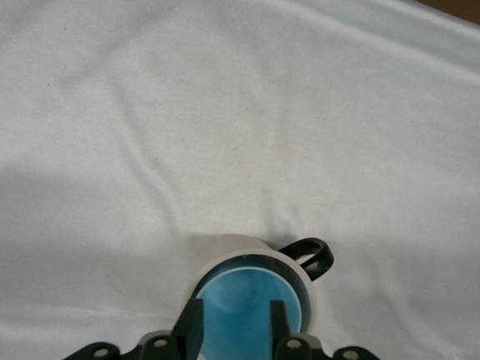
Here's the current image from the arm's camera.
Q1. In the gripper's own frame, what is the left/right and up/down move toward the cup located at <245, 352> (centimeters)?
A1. Shift 0.3 cm right and 3.7 cm down.

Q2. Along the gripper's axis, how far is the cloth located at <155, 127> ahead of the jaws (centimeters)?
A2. About 12.6 cm.

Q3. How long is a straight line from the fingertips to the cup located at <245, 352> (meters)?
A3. Around 0.056 m, I'd say.

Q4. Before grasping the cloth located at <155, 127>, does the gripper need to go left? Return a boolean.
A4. true

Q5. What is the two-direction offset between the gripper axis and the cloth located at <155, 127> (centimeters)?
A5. Move 7.7 cm left and 11.8 cm up.

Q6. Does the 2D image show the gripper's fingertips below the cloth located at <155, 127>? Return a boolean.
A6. True.

